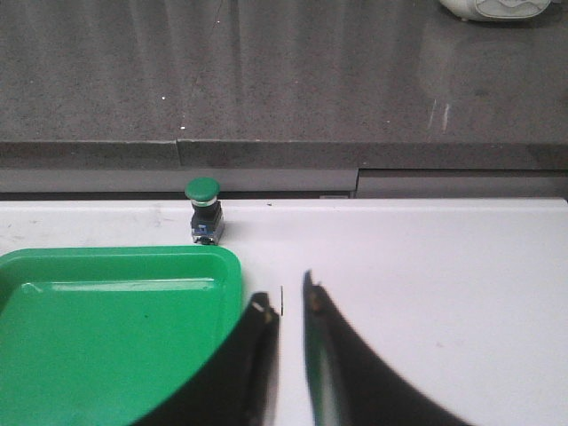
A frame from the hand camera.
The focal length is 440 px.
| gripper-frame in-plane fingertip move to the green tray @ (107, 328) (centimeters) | 17.4 left, 19.4 down |
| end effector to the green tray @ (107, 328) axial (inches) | 10.2 |
